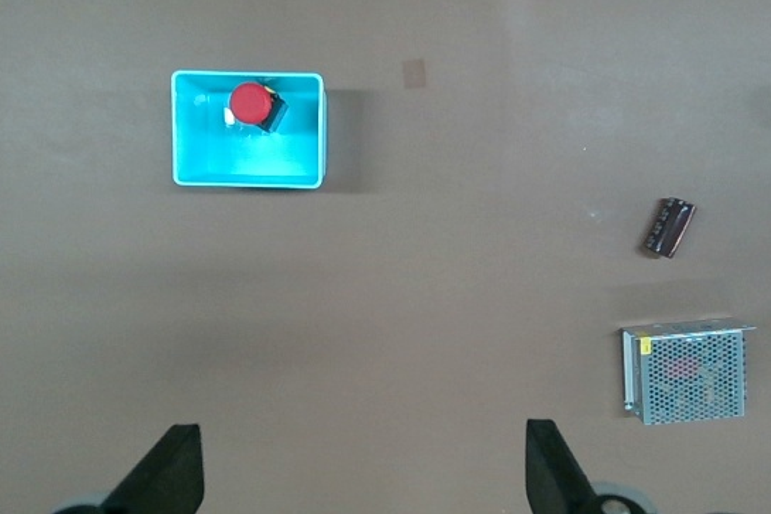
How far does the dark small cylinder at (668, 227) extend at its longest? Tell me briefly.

Roughly 64mm.

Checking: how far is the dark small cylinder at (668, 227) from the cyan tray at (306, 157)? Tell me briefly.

It's about 392mm.

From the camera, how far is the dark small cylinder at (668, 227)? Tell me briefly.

Maybe 577mm.

